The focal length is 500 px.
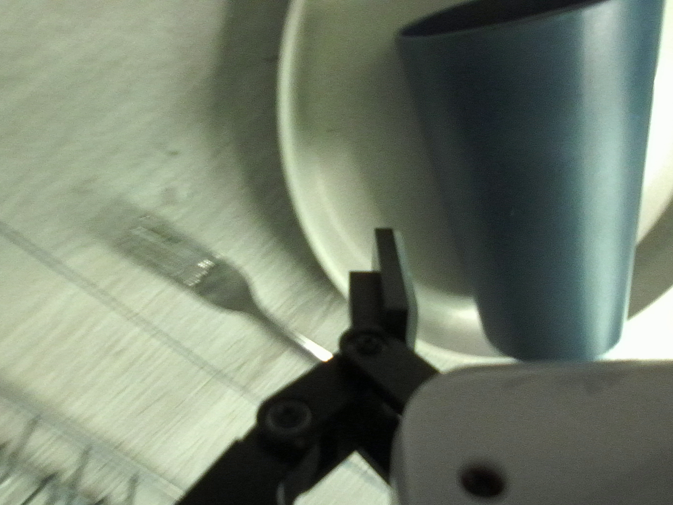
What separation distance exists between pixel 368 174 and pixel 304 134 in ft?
0.103

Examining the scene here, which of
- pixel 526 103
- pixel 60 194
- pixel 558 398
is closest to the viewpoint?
pixel 558 398

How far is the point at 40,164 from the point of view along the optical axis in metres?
0.178

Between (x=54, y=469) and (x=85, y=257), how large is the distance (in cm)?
10.0

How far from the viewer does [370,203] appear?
21.1 centimetres

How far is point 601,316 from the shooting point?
0.210 m

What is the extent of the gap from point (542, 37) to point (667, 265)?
16.5cm

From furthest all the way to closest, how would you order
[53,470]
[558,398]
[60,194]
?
[53,470]
[60,194]
[558,398]

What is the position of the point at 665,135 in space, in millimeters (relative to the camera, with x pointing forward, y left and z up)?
(241, -158, 56)

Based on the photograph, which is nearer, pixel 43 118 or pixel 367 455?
pixel 367 455

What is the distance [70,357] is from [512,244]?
18.2cm

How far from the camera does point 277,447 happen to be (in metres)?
0.092

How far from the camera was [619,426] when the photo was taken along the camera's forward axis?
70 millimetres

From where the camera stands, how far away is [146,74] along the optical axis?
17.7cm

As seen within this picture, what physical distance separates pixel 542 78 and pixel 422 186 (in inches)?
2.78

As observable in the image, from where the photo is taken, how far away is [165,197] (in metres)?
0.193

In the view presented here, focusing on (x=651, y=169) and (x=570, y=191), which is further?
(x=651, y=169)

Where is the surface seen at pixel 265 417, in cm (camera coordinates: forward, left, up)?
(9.4, 1.3, -3.1)

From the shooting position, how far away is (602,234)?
0.618ft

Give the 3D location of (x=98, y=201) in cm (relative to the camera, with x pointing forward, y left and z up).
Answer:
(18.7, 8.8, 1.9)

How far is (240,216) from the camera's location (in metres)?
0.203

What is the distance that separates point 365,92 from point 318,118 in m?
0.021
